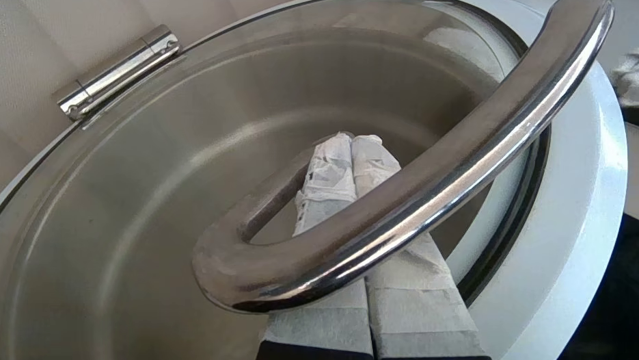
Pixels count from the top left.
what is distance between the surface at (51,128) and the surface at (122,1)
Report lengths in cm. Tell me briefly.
roughly 12.6 cm
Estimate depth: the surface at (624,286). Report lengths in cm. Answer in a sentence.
It's roughly 30.5 cm from the lens.
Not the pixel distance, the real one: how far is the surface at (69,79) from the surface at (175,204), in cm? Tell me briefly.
Just about 14.9 cm.
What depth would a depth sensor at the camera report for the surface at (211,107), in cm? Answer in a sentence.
That's 35.3 cm.
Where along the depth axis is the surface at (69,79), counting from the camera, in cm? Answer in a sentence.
It's roughly 37.5 cm from the lens.
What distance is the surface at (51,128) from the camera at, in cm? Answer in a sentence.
It's about 38.4 cm away.
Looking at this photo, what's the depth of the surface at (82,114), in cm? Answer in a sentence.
That's 35.6 cm.
